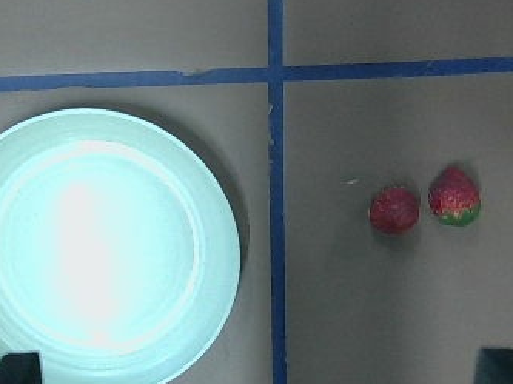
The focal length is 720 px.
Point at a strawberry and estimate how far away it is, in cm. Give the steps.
Location: (455, 196)
Endpoints: (435, 179), (474, 218)
Apparent span = sqrt((474 - 435)**2 + (218 - 179)**2) = 55 px
Physical span ~ 3.5 cm
Distance = focal length * physical span / apparent span = 720 * 3.5 / 55 = 45.8 cm
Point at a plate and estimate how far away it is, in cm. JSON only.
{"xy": [91, 247], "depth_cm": 48.6}
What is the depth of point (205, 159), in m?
0.480
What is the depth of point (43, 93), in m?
0.473
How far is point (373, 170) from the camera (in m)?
0.480
